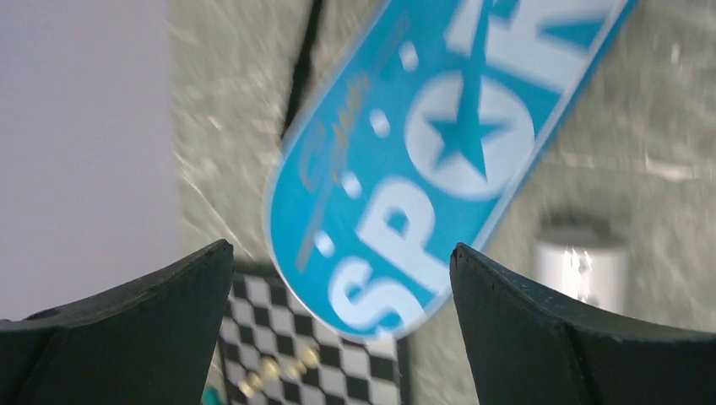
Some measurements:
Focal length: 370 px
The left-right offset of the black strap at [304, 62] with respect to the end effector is 6 cm left.
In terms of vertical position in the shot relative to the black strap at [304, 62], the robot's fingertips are further down.
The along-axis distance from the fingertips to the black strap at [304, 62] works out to 30 cm.
